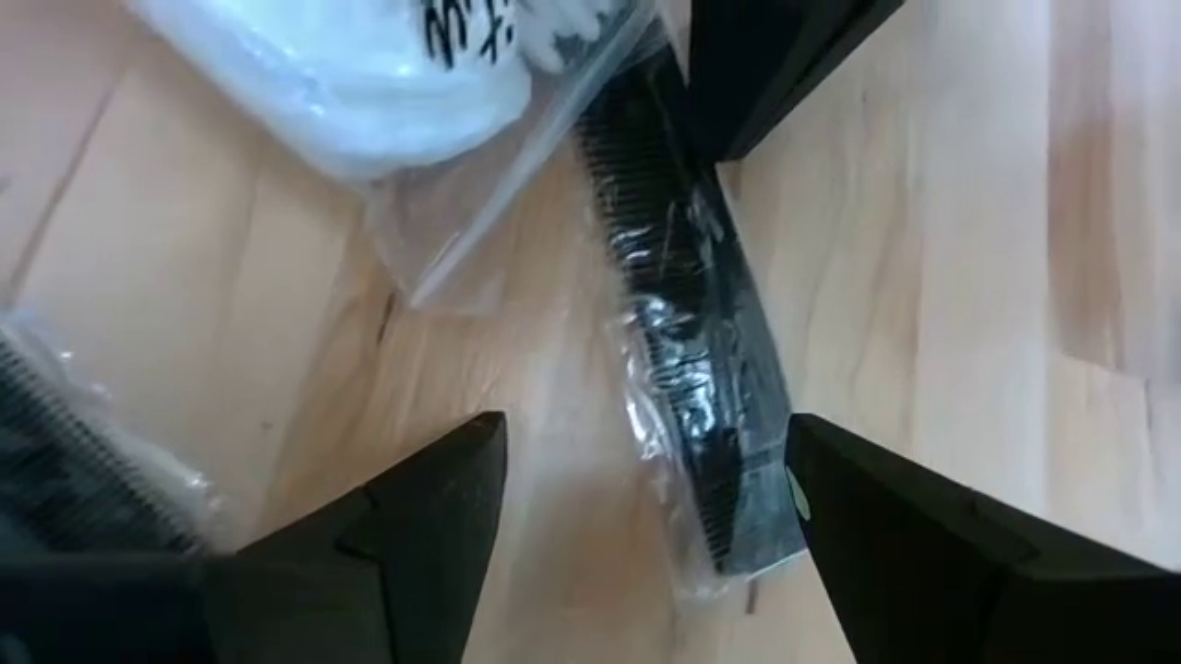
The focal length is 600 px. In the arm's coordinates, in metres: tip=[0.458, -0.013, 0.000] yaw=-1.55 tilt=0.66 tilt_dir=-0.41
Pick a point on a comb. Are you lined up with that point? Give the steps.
Comb: pixel (687, 410)
Spot straight below the gripper: (626, 440)
Gap right in the picture ~ 0.013 m
Gap up in the picture ~ 0.007 m
Picture right, in the arm's axes = (cos(yaw), sin(yaw)) = (cos(-1.55), sin(-1.55)) = (0.021, -1.000)
Picture up, in the arm's axes = (-sin(yaw), cos(yaw)) = (1.000, 0.021)
Move = gap right * picture right + gap up * picture up = 0.013 * (0.021, -1.000) + 0.007 * (1.000, 0.021) = (0.007, -0.013) m
Goal = tip + move = (0.458, -0.013) + (0.007, -0.013) = (0.465, -0.026) m
Distance to move = sqrt(0.007**2 + (-0.013)**2) = 0.015 m
Lined up (within 0.02 m)? 0.015 < 0.02, so yes
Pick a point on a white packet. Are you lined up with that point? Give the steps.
White packet: pixel (410, 67)
Spot straight below the gripper: (626, 440)
Gap right in the picture ~ -0.047 m
Gap up in the picture ~ 0.059 m
Picture right, in the arm's axes = (cos(yaw), sin(yaw)) = (cos(-1.55), sin(-1.55)) = (0.021, -1.000)
Picture up, in the arm's axes = (-sin(yaw), cos(yaw)) = (1.000, 0.021)
Move = gap right * picture right + gap up * picture up = -0.047 * (0.021, -1.000) + 0.059 * (1.000, 0.021) = (0.058, 0.048) m
Goal = tip + move = (0.458, -0.013) + (0.058, 0.048) = (0.516, 0.035) m
Distance to move = sqrt(0.058**2 + 0.048**2) = 0.075 m
Lined up (within 0.02 m)? 0.075 >= 0.02, so no
